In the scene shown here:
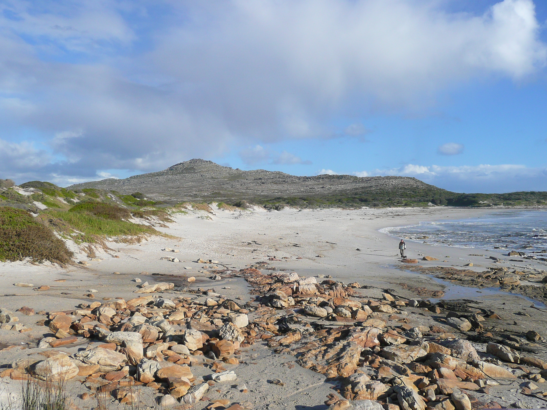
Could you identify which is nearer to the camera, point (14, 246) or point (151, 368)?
point (151, 368)

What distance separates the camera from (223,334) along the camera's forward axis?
575 cm

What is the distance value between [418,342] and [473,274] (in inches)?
331

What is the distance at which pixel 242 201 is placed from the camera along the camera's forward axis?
53567 mm

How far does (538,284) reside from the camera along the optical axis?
10811 mm

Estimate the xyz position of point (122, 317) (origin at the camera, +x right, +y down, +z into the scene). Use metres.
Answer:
(-2.79, 2.10, 6.15)

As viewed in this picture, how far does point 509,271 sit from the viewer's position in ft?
41.4

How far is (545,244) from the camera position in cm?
2005

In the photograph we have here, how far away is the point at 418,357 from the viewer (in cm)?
527

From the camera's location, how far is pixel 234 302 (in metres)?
7.87

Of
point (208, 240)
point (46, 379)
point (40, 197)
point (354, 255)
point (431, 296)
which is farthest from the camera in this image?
point (40, 197)

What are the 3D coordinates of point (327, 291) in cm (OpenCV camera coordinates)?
(144, 231, 888)

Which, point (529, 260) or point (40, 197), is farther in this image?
point (40, 197)

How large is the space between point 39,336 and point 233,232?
1937cm

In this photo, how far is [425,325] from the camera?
23.4ft

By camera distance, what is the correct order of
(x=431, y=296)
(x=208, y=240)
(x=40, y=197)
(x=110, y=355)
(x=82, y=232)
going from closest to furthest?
(x=110, y=355)
(x=431, y=296)
(x=82, y=232)
(x=208, y=240)
(x=40, y=197)

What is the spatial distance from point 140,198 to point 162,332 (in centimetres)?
4785

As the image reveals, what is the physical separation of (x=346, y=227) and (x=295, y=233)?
7.31 meters

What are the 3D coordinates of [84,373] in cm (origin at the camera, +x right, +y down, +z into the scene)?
(-235, 211, 414)

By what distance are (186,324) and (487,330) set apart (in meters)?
6.23

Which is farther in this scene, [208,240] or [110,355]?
[208,240]

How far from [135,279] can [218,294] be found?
9.67 feet

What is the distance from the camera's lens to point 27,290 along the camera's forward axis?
7.87 meters
